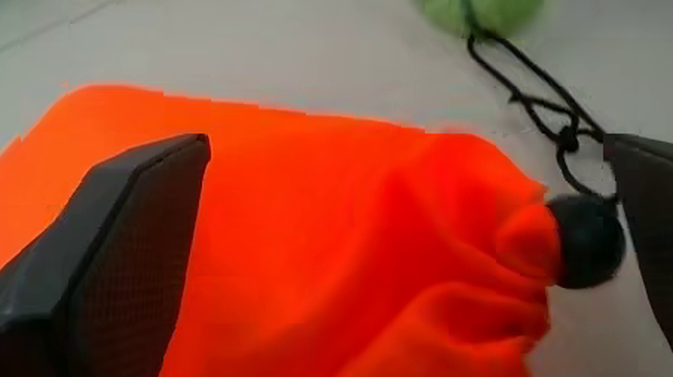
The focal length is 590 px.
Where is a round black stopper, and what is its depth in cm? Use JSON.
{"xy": [586, 238], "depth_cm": 9.3}
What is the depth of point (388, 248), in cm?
10.1
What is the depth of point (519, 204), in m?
0.10
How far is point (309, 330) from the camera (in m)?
0.09
